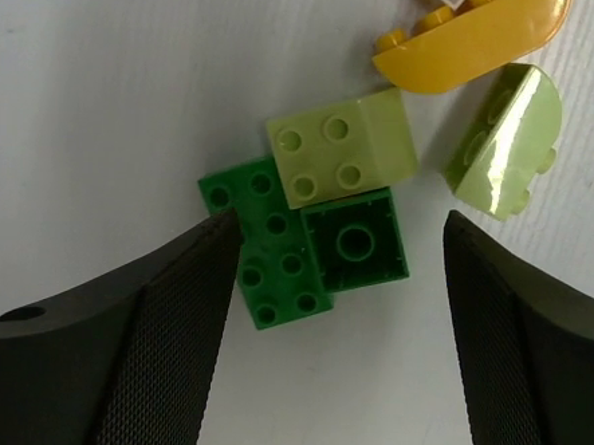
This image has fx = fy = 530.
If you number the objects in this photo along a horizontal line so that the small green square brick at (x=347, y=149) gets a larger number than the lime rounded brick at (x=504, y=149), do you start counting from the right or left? right
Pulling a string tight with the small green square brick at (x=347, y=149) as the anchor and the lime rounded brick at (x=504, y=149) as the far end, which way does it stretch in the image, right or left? right
